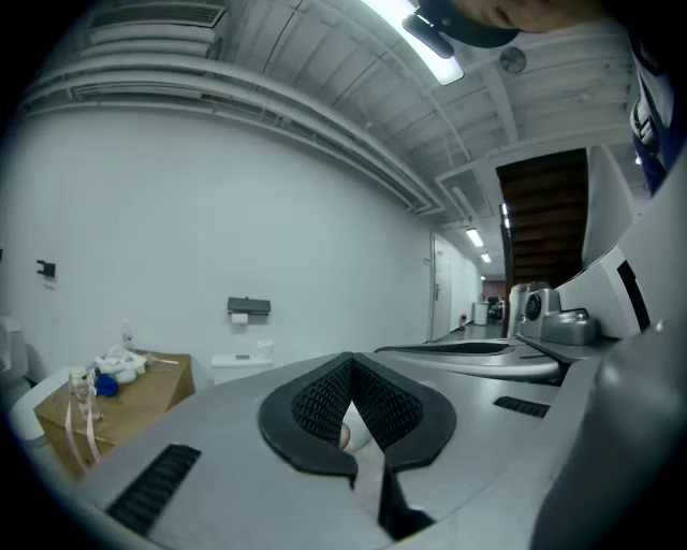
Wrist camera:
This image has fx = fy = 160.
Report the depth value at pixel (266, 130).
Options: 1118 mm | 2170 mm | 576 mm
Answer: 1118 mm
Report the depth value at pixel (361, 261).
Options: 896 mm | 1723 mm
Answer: 1723 mm
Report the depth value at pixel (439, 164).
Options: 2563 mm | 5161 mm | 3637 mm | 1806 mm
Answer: 1806 mm
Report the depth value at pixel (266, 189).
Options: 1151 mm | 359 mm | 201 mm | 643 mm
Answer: 1151 mm
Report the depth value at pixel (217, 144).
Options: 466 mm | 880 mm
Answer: 880 mm
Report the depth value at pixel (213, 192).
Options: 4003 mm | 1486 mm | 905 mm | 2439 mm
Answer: 905 mm
